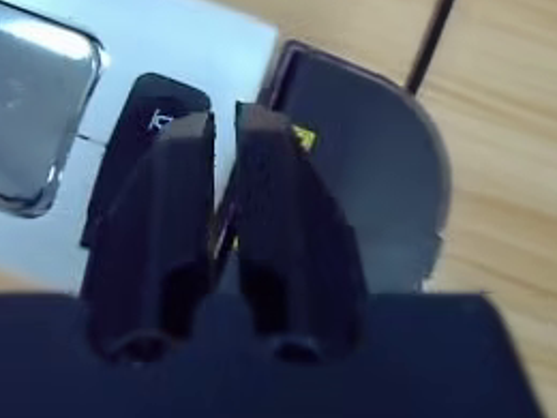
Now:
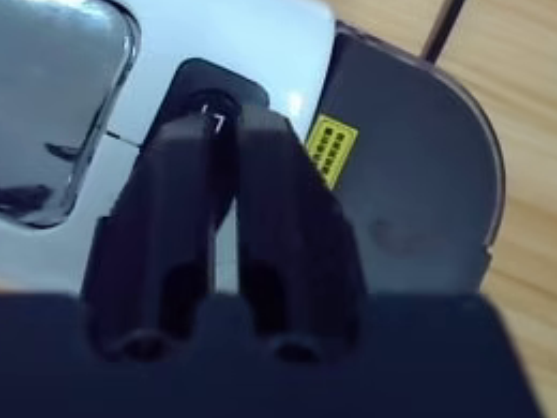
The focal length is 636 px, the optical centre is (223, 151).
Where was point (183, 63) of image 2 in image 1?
[139, 77]
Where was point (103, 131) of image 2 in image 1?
[76, 135]
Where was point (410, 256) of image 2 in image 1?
[368, 242]
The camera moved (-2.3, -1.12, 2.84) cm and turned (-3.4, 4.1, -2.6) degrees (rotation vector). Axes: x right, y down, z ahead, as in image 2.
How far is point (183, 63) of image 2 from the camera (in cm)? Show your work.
Same point in image 1: (139, 77)
Lens distortion: small
With the camera's turn undone = (139, 77) rotated by (3.4, -4.1, 2.6) degrees = (96, 32)
Parallax in x = 96 - 183 = -87 px
Pixels from centre = 96 - 223 = -127 px
Depth = (focal length × move right - pixels from centre × move ahead) / parallax = (636 × (-2.3) - (-127) × 2.84) / (-87) = (-1462.8 - (-360.68)) / (-87) = -1102.12 / (-87) = 12.7 cm
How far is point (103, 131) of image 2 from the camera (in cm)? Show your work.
Same point in image 1: (76, 135)
Lens distortion: small
With the camera's turn undone = (76, 135) rotated by (3.4, -4.1, 2.6) degrees = (28, 89)
Parallax in x = 28 - 103 = -75 px
Pixels from centre = 28 - 223 = -195 px
Depth = (focal length × move right - pixels from centre × move ahead) / parallax = (636 × (-2.3) - (-195) × 2.84) / (-75) = (-1462.8 - (-553.8)) / (-75) = -909 / (-75) = 12.1 cm
